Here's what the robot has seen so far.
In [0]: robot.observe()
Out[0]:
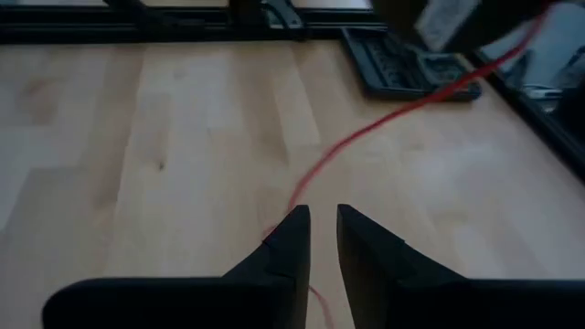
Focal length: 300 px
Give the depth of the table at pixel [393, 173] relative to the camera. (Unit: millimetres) about 332 millimetres
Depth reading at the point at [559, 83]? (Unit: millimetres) about 2017 millimetres
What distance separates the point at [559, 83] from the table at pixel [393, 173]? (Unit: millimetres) about 2459 millimetres
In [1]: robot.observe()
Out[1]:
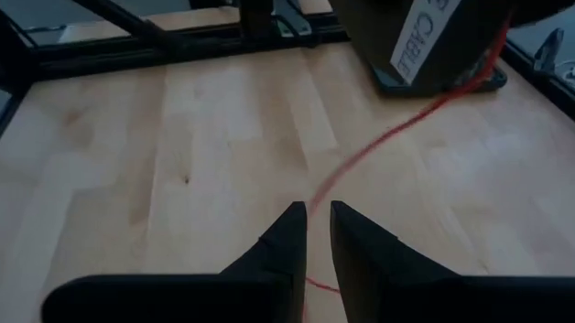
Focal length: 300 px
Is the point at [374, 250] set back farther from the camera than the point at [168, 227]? no
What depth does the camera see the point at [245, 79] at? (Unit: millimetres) about 440 millimetres
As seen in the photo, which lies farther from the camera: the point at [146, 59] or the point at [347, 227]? the point at [146, 59]
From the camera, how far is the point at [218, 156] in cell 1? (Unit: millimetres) about 349 millimetres
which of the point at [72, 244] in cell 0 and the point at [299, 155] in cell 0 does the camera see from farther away the point at [299, 155] in cell 0
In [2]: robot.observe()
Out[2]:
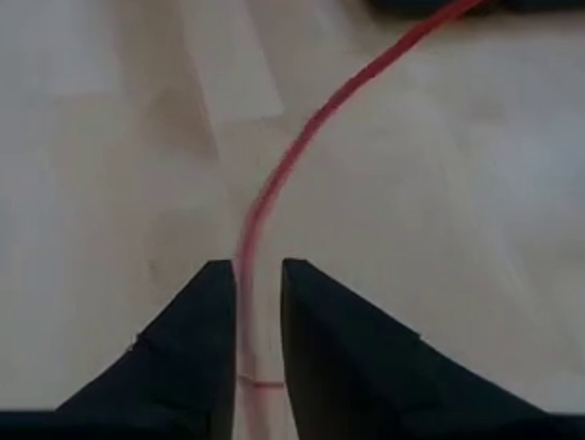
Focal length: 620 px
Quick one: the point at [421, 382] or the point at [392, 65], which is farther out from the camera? the point at [392, 65]
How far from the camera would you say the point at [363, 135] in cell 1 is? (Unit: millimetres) about 362 millimetres
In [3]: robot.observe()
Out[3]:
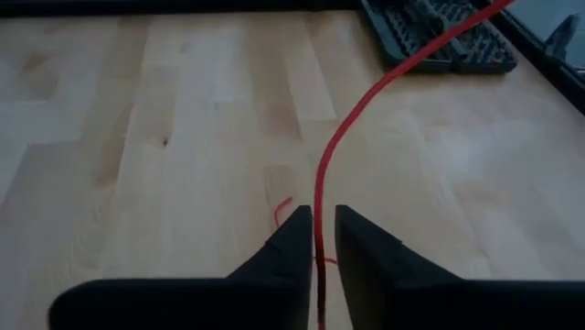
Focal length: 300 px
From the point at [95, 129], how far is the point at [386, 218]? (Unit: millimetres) about 289 millimetres
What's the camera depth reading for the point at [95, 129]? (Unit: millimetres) about 289 millimetres
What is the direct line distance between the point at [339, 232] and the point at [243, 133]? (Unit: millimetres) about 222 millimetres
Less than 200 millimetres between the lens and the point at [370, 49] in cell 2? no
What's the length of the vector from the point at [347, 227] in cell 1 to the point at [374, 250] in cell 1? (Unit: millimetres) about 14 millimetres
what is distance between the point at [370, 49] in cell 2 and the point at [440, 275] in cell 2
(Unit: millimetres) about 155 millimetres
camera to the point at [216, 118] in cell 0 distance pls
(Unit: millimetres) about 357 millimetres
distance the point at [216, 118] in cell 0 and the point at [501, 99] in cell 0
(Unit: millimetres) about 414 millimetres
